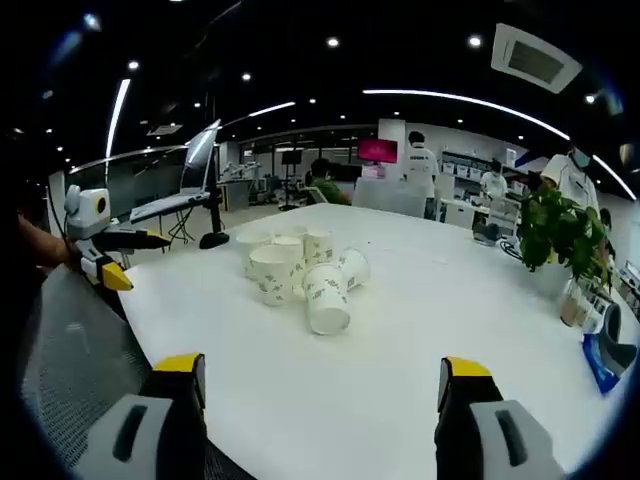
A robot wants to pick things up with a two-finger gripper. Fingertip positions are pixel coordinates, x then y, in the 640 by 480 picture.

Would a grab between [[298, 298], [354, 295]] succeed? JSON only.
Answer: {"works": true}

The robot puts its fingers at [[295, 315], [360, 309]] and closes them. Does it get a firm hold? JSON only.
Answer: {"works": true}

